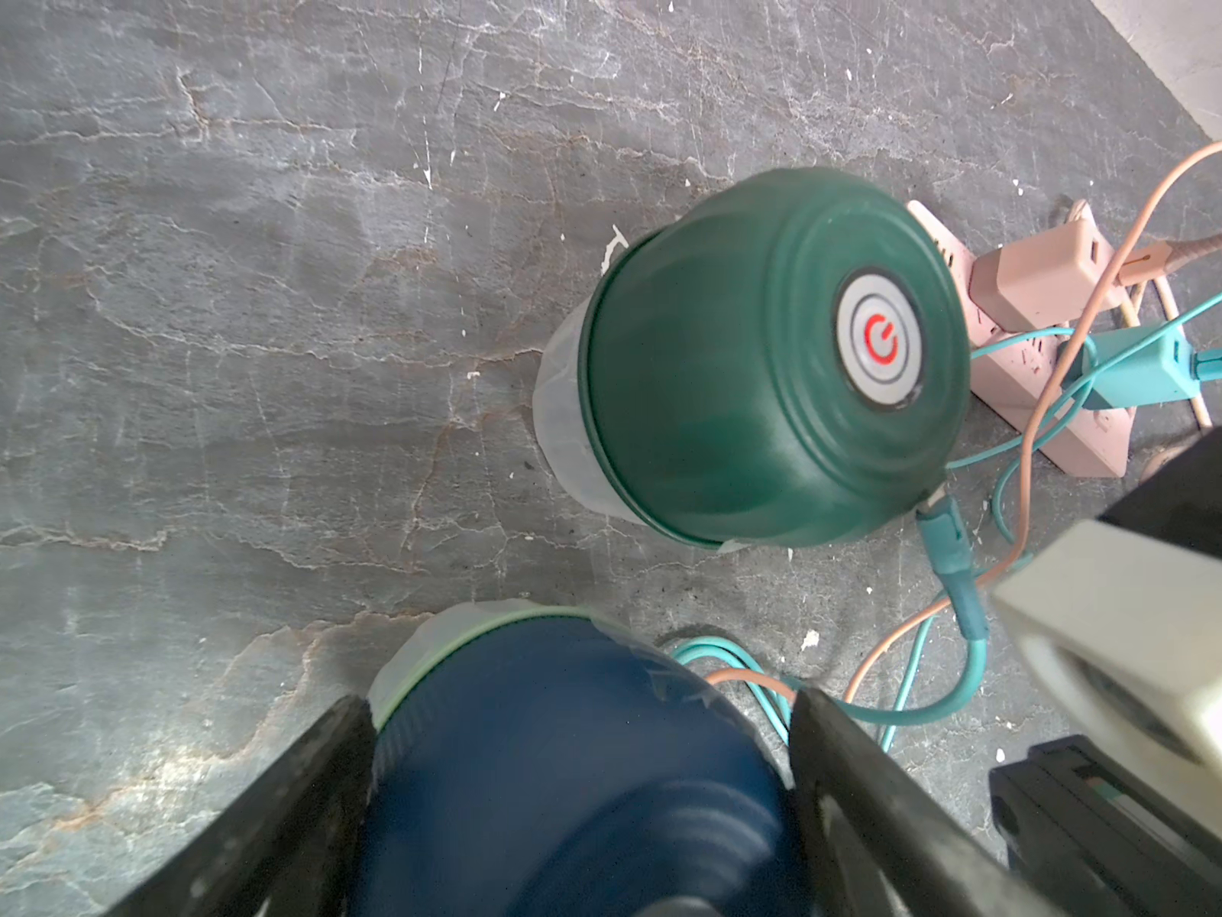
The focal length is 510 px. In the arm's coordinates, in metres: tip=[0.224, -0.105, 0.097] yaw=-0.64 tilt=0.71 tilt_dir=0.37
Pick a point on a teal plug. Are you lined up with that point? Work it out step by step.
Teal plug: pixel (947, 548)
Where the gripper would land if it went straight down: (579, 728)
Gap right in the picture ≈ 0.082 m
Gap up in the picture ≈ 0.030 m
Picture right, in the arm's axes = (cos(yaw), sin(yaw)) = (cos(-0.64), sin(-0.64)) = (0.802, -0.597)
Picture up, in the arm's axes = (-sin(yaw), cos(yaw)) = (0.597, 0.802)
Move = gap right × picture right + gap up × picture up = 0.082 × (0.802, -0.597) + 0.030 × (0.597, 0.802) = (0.084, -0.025) m
Goal = tip + move = (0.224, -0.105) + (0.084, -0.025) = (0.308, -0.130) m
Length of the move = √(0.084² + (-0.025)²) = 0.088 m
Lined up (within 0.02 m)? 0.088 ≥ 0.02, so no
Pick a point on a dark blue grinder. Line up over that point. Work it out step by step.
Dark blue grinder: pixel (563, 802)
Where the gripper would land if it went straight down: (579, 728)
Gap right in the picture ≈ -0.014 m
Gap up in the picture ≈ 0.003 m
Picture right, in the arm's axes = (cos(yaw), sin(yaw)) = (cos(-0.64), sin(-0.64)) = (0.802, -0.597)
Picture up, in the arm's axes = (-sin(yaw), cos(yaw)) = (0.597, 0.802)
Move = gap right × picture right + gap up × picture up = -0.014 × (0.802, -0.597) + 0.003 × (0.597, 0.802) = (-0.009, 0.011) m
Goal = tip + move = (0.224, -0.105) + (-0.009, 0.011) = (0.215, -0.094) m
Length of the move = √((-0.009)² + 0.011²) = 0.014 m
Lined up before the move (within 0.02 m)? 0.014 < 0.02, so yes
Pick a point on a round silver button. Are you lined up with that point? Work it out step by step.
Round silver button: pixel (878, 348)
Where the gripper would land if it went straight down: (579, 728)
Gap right in the picture ≈ 0.056 m
Gap up in the picture ≈ 0.068 m
Picture right, in the arm's axes = (cos(yaw), sin(yaw)) = (cos(-0.64), sin(-0.64)) = (0.802, -0.597)
Picture up, in the arm's axes = (-sin(yaw), cos(yaw)) = (0.597, 0.802)
Move = gap right × picture right + gap up × picture up = 0.056 × (0.802, -0.597) + 0.068 × (0.597, 0.802) = (0.086, 0.021) m
Goal = tip + move = (0.224, -0.105) + (0.086, 0.021) = (0.310, -0.084) m
Length of the move = √(0.086² + 0.021²) = 0.089 m
Lined up (within 0.02 m)? 0.089 ≥ 0.02, so no
